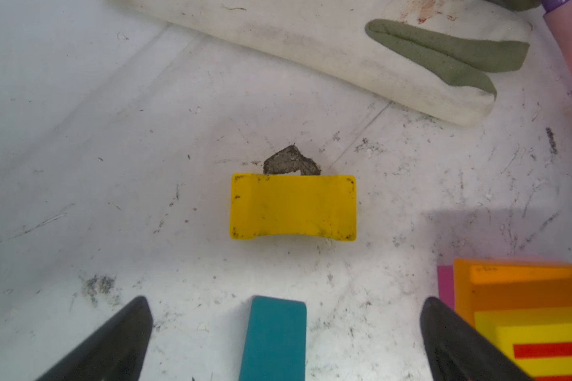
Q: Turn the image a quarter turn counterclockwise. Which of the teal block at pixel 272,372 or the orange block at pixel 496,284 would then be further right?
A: the teal block
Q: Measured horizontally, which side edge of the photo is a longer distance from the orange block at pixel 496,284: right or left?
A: left
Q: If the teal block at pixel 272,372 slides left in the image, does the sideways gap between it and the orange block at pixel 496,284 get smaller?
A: no
